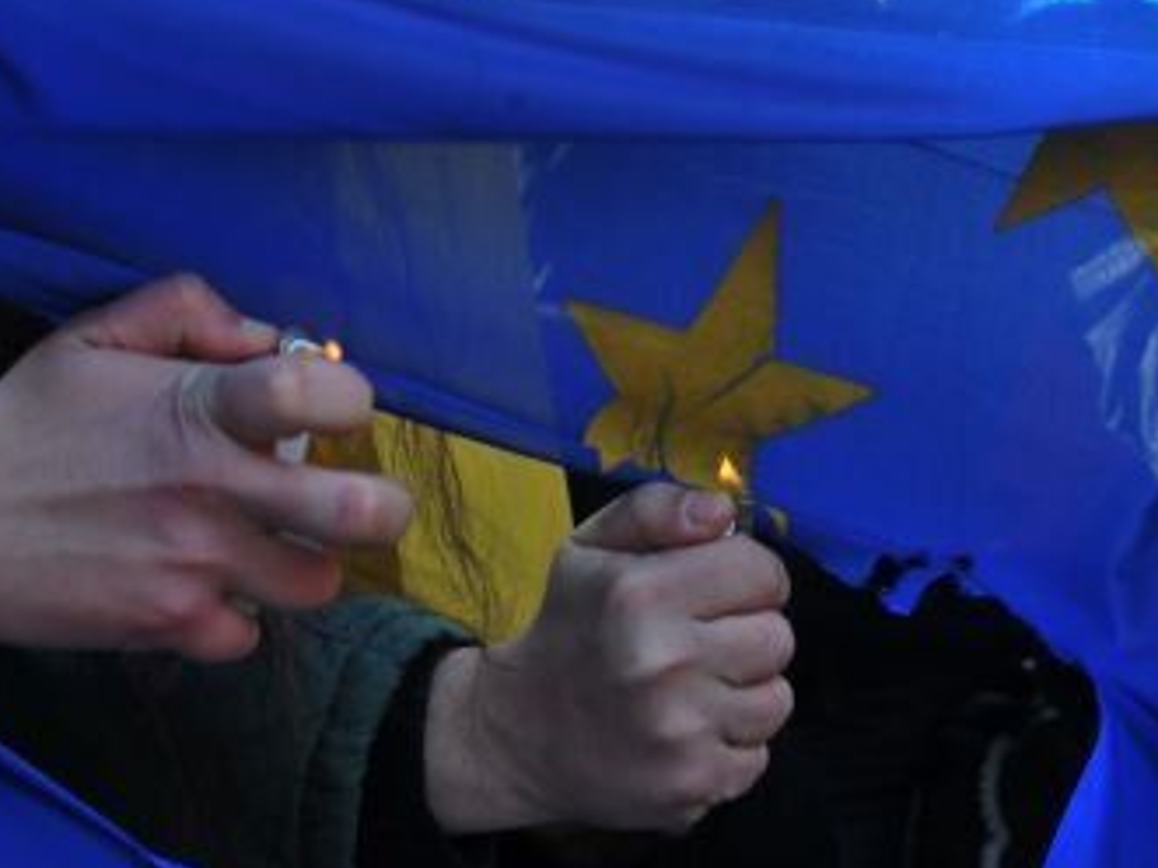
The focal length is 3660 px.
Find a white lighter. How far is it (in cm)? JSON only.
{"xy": [302, 351], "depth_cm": 112.5}
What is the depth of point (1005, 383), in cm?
124.9
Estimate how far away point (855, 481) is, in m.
1.249
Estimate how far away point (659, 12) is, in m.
1.148
